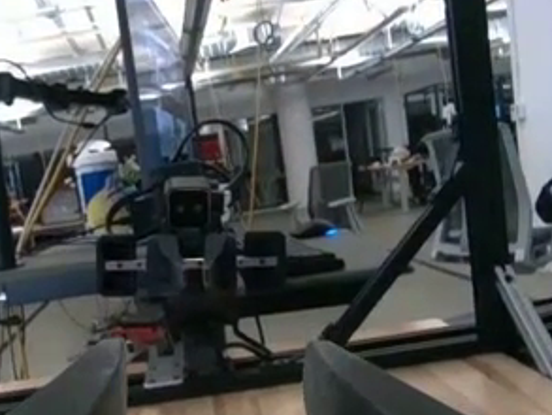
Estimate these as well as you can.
**Question:** Calculate the distance from pixel (357,83) to pixel (292,6).
[A] 0.3 m [B] 0.6 m
**Answer:** [B]

**Question:** From pixel (385,76), how far is pixel (364,4)?
[A] 1.5 m [B] 0.8 m [C] 0.5 m
**Answer:** [C]

**Question:** Give the depth of pixel (385,76) relative to the camera.
[A] 2.6 m [B] 6.8 m [C] 4.2 m [D] 10.9 m
**Answer:** [C]

